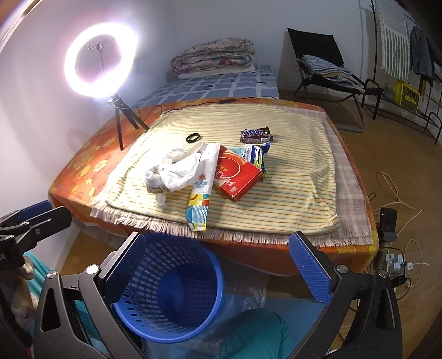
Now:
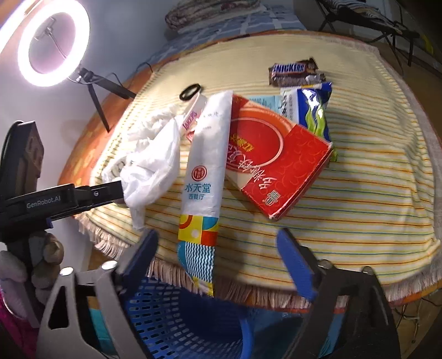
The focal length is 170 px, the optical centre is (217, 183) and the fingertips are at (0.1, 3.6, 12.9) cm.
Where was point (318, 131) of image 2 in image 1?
[258, 165]
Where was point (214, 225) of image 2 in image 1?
[208, 197]
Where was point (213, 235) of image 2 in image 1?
[207, 201]
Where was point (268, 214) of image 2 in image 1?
[231, 195]
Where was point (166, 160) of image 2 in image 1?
[192, 171]
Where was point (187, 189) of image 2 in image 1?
[195, 183]
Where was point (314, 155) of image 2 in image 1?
[252, 174]
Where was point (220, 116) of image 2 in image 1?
[213, 154]
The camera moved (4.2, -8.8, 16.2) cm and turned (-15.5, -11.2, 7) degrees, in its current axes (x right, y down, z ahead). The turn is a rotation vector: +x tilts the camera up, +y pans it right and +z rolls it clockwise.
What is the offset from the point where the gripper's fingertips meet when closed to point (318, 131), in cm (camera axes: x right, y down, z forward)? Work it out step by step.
In image 1: (258, 165)
Lens distortion: too large to triangulate
Depth by eye ≈ 13.2 cm
Right of the camera ≈ 9.3 cm
Down from the camera ≈ -4.8 cm
From the fingertips = (right, down, depth) - fingertips = (9.3, -4.8, 13.2) - (0.1, 3.6, 12.9) = (9.2, -8.4, 0.3) cm
Would closing now pinch that exact spot? no
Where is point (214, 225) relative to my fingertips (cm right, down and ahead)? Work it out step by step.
In image 1: (208, 197)
Lens distortion: small
Without the rotation = (208, 197) rotated by (15.5, 11.2, -7) degrees = (241, 149)
Parallax in y = 149 - 225 = -76 px
Pixels from centre = 149 - 183 = -34 px
Depth = (focal length * move down - pixels from centre * move ahead) / parallax = (170 * (-8.8) - (-34) * 16.2) / (-76) = (-1496 - (-550.8)) / (-76) = -945.2 / (-76) = 12.4 cm
Right of the camera = (x - centre x) * depth / focal length = (214 - 217) * 12.4 / 170 = -0.2 cm
Down from the camera = (y - centre y) * depth / focal length = (225 - 183) * 12.4 / 170 = 3.1 cm
From the fingertips = (right, down, depth) - fingertips = (-0.2, 3.1, 12.4) - (0.1, 3.6, 12.9) = (-0.3, -0.5, -0.5) cm
Would closing now pinch that exact spot? yes
